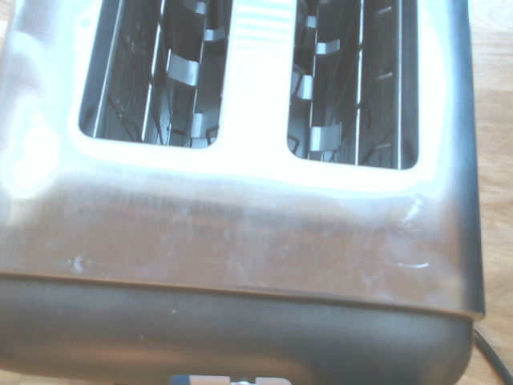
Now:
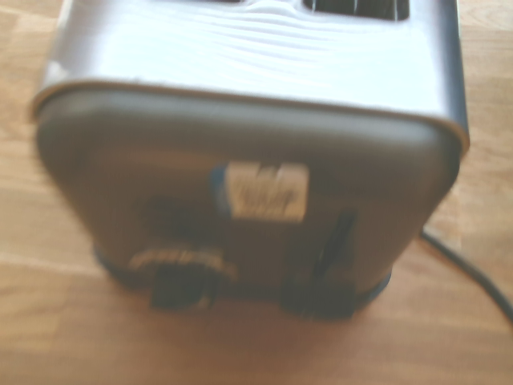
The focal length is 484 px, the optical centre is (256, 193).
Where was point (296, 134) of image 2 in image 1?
[278, 338]
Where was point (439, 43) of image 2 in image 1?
[455, 197]
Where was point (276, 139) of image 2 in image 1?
[253, 344]
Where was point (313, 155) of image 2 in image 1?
[300, 361]
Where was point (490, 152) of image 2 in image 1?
[486, 181]
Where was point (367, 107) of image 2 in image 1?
[367, 300]
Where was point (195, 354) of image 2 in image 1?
out of view
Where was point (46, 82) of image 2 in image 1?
out of view
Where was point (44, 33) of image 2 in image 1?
out of view
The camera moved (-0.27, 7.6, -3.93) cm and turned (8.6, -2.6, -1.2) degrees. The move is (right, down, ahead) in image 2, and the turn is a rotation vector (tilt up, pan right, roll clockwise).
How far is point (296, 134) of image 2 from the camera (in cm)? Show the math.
Match in image 1: (278, 338)
Lens distortion: small
Corrected for the turn = (278, 338) rotated by (-8.6, 2.6, 1.2) degrees = (298, 423)
Shift in y = 423 - 134 = 289 px
Pixels from centre = 423 - 193 = 230 px
Depth = (focal length × move down - pixels from centre × move ahead) / shift = (484 × 7.6 - 230 × (-3.93)) / 289 = (3678.4 - (-903.9)) / 289 = 4582.3 / 289 = 15.9 cm
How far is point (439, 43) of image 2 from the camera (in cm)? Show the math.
Match in image 1: (455, 197)
Lens distortion: small
Corrected for the turn = (455, 197) rotated by (-8.6, 2.6, 1.2) degrees = (483, 276)
Shift in y = 276 - 43 = 233 px
Pixels from centre = 276 - 193 = 83 px
Depth = (focal length × move down - pixels from centre × move ahead) / shift = (484 × 7.6 - 83 × (-3.93)) / 233 = (3678.4 - (-326.19)) / 233 = 4004.59 / 233 = 17.2 cm
